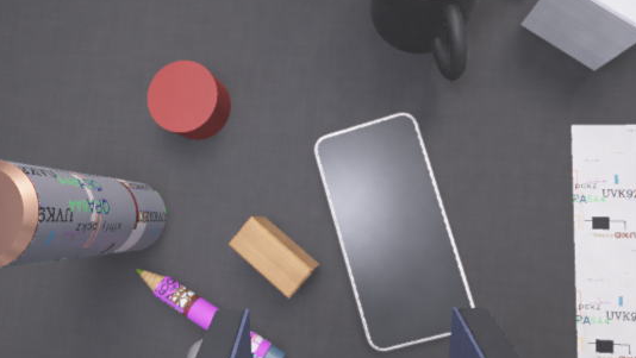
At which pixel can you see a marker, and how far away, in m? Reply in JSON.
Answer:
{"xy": [204, 314], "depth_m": 0.298}

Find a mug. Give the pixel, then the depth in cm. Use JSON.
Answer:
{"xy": [425, 12], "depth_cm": 25.3}

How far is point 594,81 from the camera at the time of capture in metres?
0.30

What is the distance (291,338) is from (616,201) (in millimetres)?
247

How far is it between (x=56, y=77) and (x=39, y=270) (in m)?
0.16

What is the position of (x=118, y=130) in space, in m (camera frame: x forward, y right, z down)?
(0.339, -0.162, -0.039)

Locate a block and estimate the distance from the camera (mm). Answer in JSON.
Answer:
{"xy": [273, 255], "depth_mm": 274}

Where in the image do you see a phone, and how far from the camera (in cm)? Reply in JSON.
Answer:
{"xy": [393, 231], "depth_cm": 29.5}

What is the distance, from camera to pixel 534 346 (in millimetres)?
284

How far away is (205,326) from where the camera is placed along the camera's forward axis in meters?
0.30

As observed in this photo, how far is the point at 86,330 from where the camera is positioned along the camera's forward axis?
0.33 metres

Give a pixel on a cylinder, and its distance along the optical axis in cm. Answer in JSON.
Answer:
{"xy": [188, 100], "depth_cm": 30.2}

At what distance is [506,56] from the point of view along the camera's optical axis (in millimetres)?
306

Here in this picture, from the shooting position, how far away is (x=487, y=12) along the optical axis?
0.31 metres

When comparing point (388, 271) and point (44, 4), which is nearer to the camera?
point (388, 271)

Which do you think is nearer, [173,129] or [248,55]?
[173,129]

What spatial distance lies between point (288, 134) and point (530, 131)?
0.17 meters

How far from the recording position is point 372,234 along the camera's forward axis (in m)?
0.30

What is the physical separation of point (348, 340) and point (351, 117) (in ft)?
0.54

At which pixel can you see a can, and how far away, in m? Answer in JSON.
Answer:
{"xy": [44, 215], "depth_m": 0.202}

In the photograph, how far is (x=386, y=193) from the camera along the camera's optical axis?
29.9 centimetres

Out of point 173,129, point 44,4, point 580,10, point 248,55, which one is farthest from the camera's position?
point 44,4

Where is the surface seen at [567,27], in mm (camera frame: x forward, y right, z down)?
(277, 164, -99)
